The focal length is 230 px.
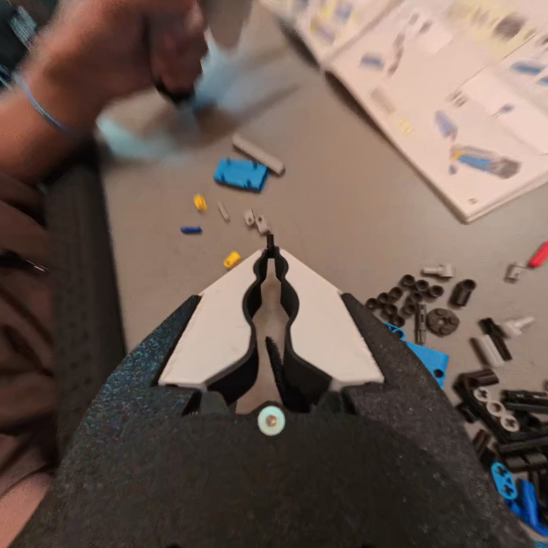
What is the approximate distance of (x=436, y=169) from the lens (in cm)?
15.5

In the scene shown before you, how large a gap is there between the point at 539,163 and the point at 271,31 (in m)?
0.274

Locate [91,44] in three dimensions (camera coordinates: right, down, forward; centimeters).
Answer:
(-15.3, -19.2, 19.2)

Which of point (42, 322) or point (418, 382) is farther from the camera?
point (42, 322)

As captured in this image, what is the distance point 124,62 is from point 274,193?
0.188m

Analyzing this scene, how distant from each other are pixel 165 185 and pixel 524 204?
30.9 cm

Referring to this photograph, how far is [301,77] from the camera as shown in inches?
8.59

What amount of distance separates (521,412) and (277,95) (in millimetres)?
296

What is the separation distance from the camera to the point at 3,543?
0.183m

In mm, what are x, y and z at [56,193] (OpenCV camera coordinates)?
(-301, -111, 318)

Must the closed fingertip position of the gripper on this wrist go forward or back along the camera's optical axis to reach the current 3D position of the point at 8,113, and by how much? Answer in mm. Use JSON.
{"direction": "forward", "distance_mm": 104}

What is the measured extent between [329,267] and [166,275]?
0.167 meters

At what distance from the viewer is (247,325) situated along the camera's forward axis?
3.19 inches

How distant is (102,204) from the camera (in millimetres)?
302

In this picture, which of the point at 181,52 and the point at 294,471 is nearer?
the point at 294,471

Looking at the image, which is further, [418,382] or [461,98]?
[461,98]

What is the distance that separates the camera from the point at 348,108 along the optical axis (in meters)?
0.193

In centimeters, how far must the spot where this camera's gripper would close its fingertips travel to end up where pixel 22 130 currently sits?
34.2

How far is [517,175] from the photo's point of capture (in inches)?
5.42

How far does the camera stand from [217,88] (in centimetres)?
26.2

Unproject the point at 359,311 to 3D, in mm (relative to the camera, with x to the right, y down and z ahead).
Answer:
(32, 14, 87)

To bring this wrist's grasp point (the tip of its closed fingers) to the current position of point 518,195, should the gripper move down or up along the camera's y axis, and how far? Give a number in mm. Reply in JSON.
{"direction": "up", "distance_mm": 31}

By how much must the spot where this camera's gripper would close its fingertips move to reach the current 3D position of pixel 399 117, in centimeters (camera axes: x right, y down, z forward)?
(9.3, -10.0, 1.6)

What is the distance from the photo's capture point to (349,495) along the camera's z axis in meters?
0.041

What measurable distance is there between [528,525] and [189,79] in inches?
15.60

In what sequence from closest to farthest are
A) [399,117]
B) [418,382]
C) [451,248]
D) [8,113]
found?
[418,382], [451,248], [399,117], [8,113]

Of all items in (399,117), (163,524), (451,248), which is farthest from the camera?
(399,117)
